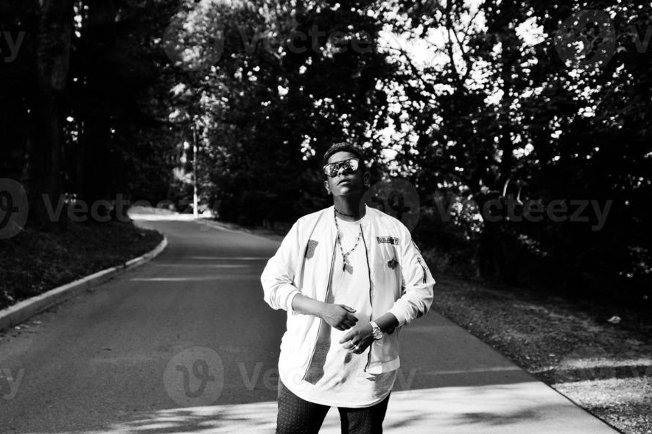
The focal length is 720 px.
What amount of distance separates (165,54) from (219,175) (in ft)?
61.2

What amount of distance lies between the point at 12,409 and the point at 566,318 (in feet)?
25.4

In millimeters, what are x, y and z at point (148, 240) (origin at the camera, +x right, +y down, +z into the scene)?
(-6030, 801, 23868)

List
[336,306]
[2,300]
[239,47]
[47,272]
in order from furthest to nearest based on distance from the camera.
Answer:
[239,47], [47,272], [2,300], [336,306]

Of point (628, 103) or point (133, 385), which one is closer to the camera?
point (133, 385)

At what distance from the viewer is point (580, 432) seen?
5.30 meters

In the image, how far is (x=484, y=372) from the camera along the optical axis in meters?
7.17

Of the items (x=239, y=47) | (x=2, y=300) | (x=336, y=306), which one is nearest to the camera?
(x=336, y=306)

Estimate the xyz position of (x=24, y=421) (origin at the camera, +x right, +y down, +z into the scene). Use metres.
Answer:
(-2.20, 1.50, 5.03)

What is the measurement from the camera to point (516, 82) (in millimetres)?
13695

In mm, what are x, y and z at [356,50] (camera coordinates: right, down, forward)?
(661, -3731, 16386)

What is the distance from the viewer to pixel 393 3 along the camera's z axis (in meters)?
16.5

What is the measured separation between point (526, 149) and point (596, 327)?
655cm

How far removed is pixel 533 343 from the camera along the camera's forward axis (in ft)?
28.0

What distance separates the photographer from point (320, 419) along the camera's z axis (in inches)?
132

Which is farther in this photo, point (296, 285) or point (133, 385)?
point (133, 385)

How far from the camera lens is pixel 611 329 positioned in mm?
9718

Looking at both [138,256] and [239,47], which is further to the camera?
[239,47]

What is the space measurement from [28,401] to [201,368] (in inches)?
70.3

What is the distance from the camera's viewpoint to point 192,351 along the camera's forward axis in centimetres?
756

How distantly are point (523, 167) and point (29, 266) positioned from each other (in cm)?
1034

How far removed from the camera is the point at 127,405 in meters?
5.53

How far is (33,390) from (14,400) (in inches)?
12.0
